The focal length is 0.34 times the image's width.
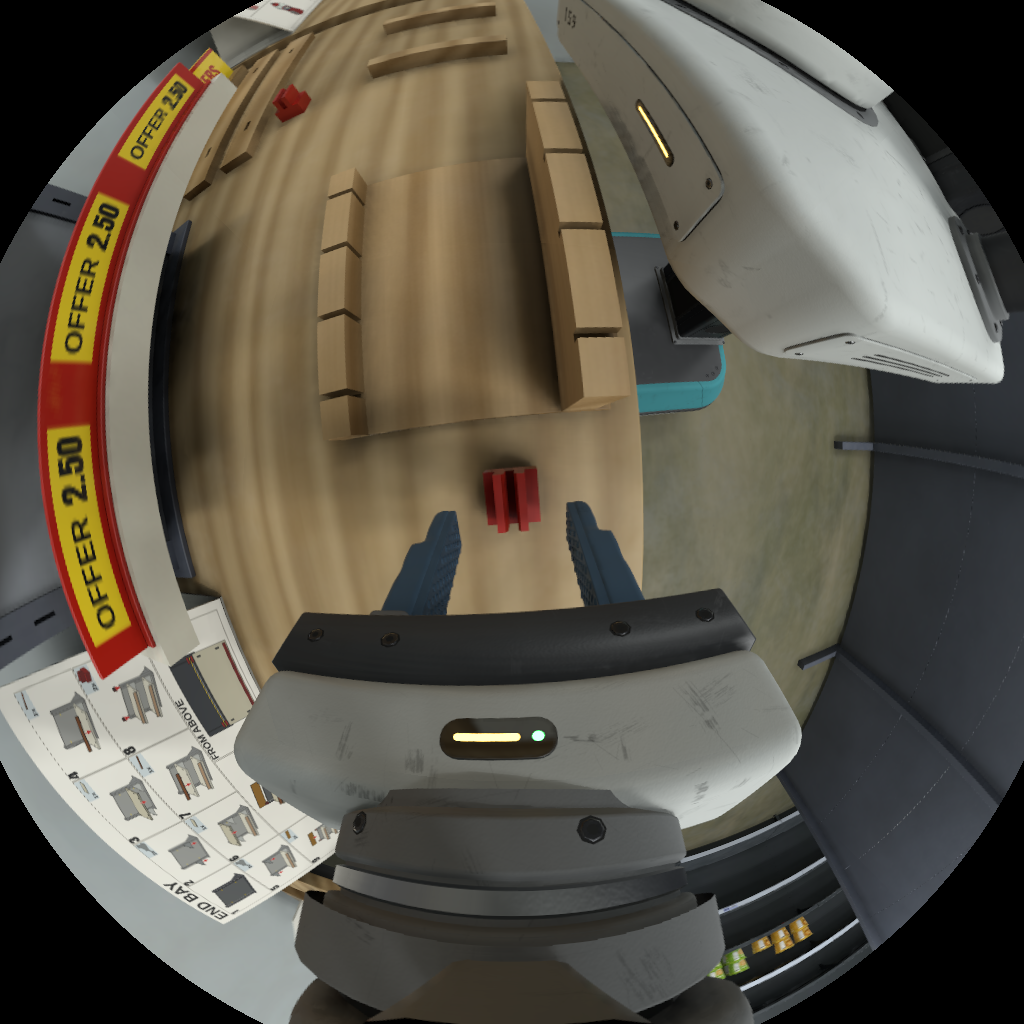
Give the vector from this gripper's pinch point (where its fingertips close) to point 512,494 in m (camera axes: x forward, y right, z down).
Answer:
(0.026, 0.000, -0.016)

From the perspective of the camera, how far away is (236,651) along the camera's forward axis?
0.239m

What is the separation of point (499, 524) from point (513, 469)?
0.035 meters

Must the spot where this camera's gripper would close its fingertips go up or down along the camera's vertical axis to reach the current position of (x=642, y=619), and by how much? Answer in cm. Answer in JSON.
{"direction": "down", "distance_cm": 1.8}

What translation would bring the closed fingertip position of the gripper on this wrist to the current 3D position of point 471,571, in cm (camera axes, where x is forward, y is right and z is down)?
(5.6, -2.7, 3.3)

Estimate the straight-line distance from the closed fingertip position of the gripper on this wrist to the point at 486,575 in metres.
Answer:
0.068

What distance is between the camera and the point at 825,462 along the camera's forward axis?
0.875 metres

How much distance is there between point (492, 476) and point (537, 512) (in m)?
0.037

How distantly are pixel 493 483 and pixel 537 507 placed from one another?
3.3 centimetres

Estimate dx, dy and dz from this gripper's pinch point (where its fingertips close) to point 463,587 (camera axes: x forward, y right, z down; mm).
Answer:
(59, -32, 44)

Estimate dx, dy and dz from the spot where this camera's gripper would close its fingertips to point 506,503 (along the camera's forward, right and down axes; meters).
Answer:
(0.014, -0.003, -0.010)

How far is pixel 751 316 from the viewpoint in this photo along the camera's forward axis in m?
0.104

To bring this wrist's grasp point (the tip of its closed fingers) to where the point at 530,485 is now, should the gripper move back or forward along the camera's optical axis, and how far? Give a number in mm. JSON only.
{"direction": "forward", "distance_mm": 25}

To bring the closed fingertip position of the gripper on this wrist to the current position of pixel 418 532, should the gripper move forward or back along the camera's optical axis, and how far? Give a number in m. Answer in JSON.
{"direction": "forward", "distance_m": 0.051}

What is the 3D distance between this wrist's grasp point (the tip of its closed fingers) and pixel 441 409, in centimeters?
8.3

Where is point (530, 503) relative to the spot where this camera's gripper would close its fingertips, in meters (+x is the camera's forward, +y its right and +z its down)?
(0.027, 0.010, -0.011)

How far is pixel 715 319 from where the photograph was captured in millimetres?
441

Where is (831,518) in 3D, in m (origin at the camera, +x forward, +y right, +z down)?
(0.917, 1.233, 0.025)

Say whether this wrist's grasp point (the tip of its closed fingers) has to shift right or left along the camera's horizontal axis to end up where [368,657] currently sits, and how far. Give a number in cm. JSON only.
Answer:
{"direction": "left", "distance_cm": 3.1}

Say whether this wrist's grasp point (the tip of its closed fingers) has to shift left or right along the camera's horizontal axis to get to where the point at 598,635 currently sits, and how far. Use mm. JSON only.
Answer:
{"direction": "right", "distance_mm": 18}
